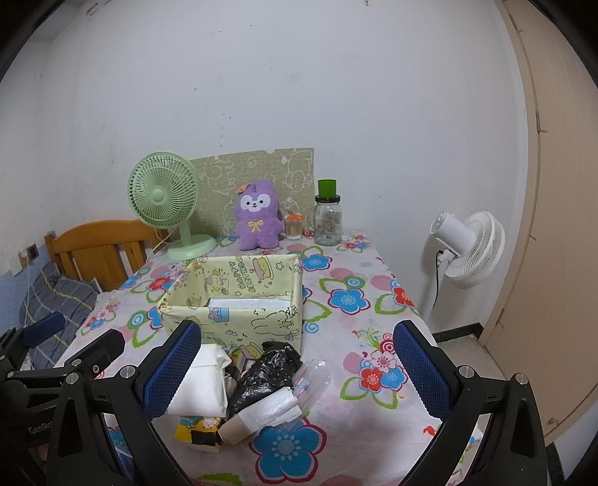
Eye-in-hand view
- distance from camera to the crumpled black bag at (267, 368): 24.8 centimeters
- distance from camera to point (313, 203): 77.0 centimeters
- distance from camera to the brown core at (262, 415): 19.7 centimeters
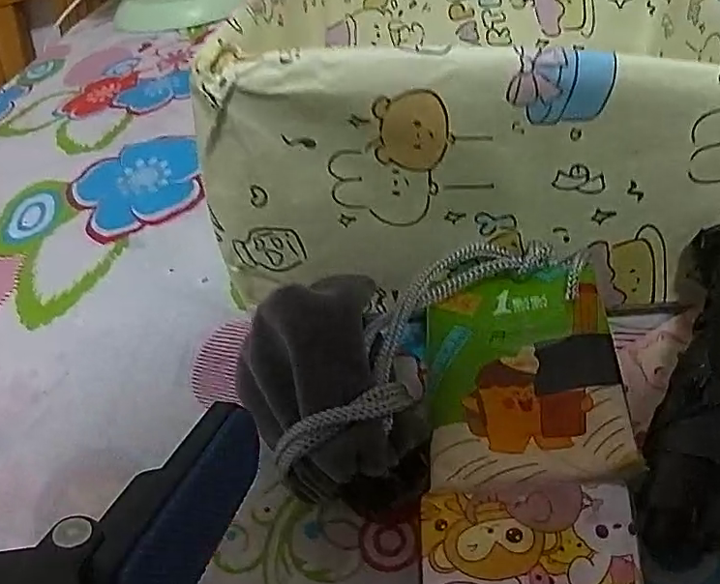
- distance from camera to the grey velvety drawstring pouch at (324, 394): 14.3 centimeters
- distance from camera to point (116, 276): 24.6 centimeters
- distance from camera to point (119, 197): 28.9 centimeters
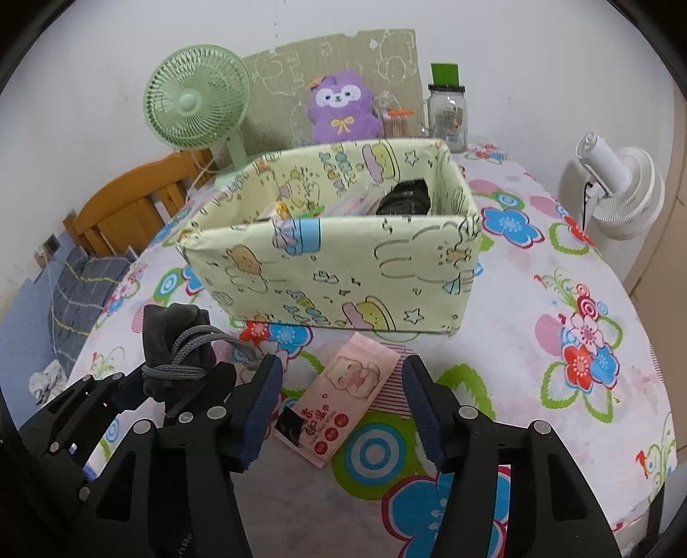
- distance from camera to the pouch at (176, 339): 11.5 centimeters
- distance from camera to the green desk fan at (193, 103): 31.1 centimeters
- distance from camera to the purple plush at (341, 107): 42.2 centimeters
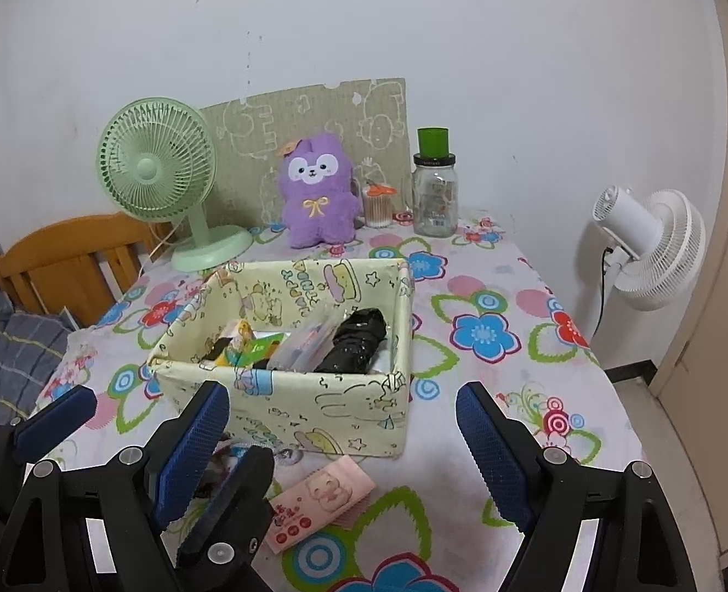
- distance from camera to the purple plush toy at (320, 193): 56.5 centimeters
- distance from camera to the pink tissue pack at (322, 501): 21.4 centimeters
- distance from camera to the green desk fan at (163, 183): 44.0 centimeters
